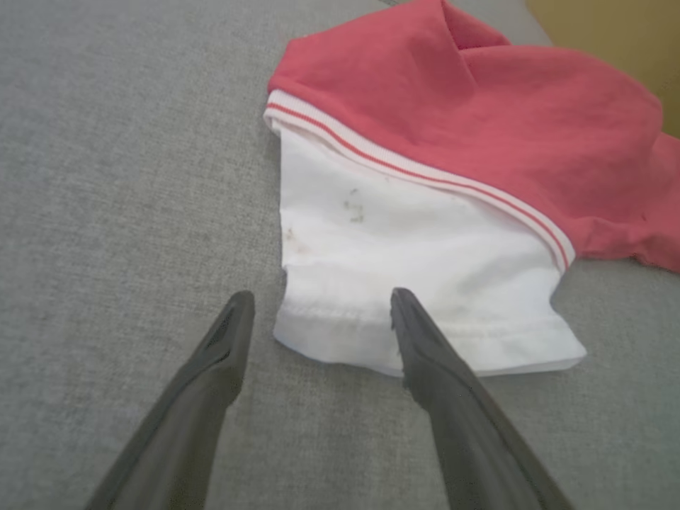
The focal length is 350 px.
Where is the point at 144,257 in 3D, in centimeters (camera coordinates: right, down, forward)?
(-6.2, 0.1, 10.6)

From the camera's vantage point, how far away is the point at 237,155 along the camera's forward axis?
0.14 metres

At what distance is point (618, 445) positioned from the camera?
0.15 metres

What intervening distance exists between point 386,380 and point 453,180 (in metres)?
0.09

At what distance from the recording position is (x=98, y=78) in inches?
5.25

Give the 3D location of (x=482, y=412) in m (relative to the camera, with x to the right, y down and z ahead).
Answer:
(0.027, 0.030, 0.066)

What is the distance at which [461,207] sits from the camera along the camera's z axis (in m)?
0.15

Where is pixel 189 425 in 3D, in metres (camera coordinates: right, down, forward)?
(-0.028, 0.032, 0.062)

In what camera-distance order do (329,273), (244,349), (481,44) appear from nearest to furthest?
(244,349), (329,273), (481,44)

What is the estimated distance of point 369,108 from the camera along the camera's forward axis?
0.535 feet

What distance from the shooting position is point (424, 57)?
16.9 centimetres

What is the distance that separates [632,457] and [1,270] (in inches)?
9.70

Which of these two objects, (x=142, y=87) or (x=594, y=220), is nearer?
(x=142, y=87)

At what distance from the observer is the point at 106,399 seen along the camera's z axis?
0.09 meters

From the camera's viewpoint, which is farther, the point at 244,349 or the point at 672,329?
the point at 672,329

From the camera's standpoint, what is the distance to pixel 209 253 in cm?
11.5

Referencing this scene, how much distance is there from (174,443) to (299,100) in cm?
13.6

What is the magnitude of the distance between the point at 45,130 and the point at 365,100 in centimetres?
12.7

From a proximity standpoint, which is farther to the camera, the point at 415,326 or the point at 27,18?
the point at 27,18

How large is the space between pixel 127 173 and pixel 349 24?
0.13 metres

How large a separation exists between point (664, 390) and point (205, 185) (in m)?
0.24

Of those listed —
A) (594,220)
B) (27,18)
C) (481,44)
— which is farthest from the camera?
(481,44)

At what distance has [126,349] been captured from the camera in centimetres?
9.3
